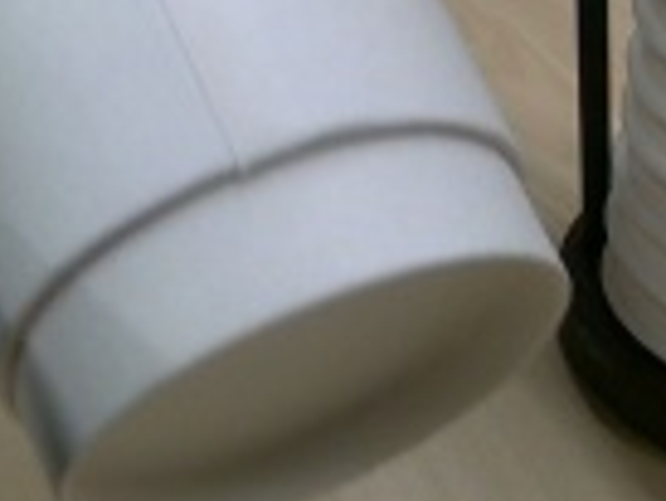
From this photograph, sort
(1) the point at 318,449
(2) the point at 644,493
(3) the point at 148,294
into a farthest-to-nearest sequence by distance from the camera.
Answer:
(2) the point at 644,493
(1) the point at 318,449
(3) the point at 148,294

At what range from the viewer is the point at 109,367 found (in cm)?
9.8

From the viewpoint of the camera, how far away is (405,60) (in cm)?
10.6

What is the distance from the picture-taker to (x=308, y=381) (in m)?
0.110

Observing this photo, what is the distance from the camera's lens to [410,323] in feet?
0.352

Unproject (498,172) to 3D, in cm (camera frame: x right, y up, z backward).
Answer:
(1.6, 0.8, -11.0)

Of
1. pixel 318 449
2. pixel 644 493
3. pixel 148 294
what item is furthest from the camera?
pixel 644 493

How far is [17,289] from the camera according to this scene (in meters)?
0.102

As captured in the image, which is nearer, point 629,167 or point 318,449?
point 318,449

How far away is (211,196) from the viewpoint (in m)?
0.096

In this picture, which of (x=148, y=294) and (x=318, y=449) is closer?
(x=148, y=294)

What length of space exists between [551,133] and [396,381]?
0.708ft

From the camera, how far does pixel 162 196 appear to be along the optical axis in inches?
3.77

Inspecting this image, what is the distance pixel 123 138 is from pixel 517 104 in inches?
10.04

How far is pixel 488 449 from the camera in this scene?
0.227m

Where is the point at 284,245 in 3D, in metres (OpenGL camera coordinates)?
(-0.005, 0.001, -0.095)

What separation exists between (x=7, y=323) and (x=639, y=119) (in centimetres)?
14.9

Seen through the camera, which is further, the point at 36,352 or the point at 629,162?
the point at 629,162

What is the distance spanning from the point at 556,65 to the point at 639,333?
14.6cm

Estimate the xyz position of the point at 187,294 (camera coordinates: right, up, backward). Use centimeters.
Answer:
(-1.3, -0.4, -9.5)

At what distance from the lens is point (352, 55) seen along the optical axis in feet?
0.334

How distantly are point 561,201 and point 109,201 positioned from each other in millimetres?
214
